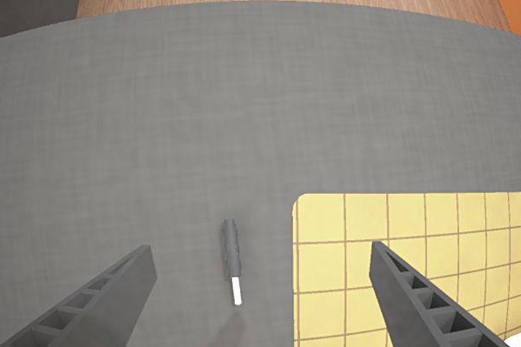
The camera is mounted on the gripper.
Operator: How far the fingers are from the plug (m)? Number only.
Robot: 0.08
